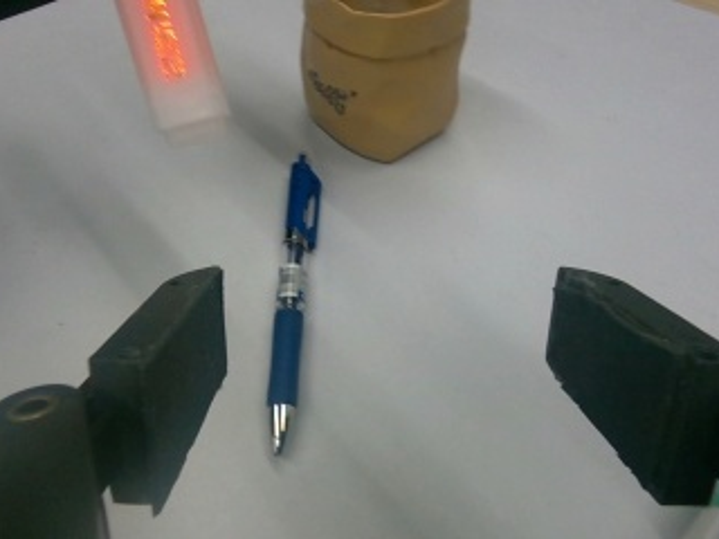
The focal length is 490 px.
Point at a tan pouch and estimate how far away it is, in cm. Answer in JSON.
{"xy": [385, 70], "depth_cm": 20.8}
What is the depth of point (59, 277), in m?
0.218
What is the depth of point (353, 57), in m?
0.207
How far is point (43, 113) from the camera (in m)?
0.293
